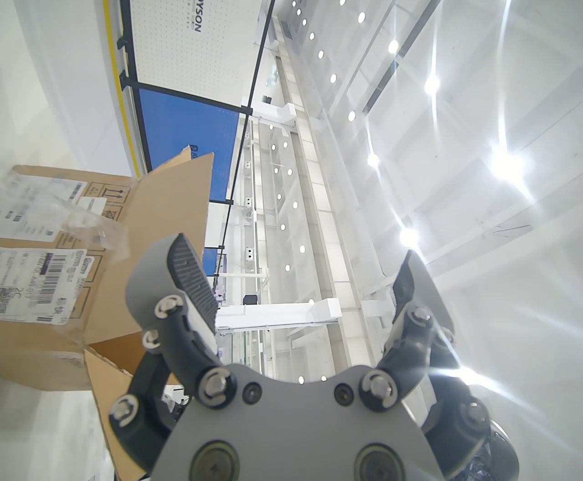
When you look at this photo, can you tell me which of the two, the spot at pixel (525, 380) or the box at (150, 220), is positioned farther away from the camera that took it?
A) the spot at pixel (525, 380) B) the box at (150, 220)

A)

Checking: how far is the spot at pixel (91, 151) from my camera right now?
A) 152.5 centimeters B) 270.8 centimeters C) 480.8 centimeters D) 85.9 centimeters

A)

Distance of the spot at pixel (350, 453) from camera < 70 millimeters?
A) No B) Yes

B)

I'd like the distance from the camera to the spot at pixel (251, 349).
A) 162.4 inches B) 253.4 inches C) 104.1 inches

B)

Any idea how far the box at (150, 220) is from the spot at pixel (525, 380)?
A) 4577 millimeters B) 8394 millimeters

A)

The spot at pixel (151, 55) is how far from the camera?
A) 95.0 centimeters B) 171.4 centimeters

B)

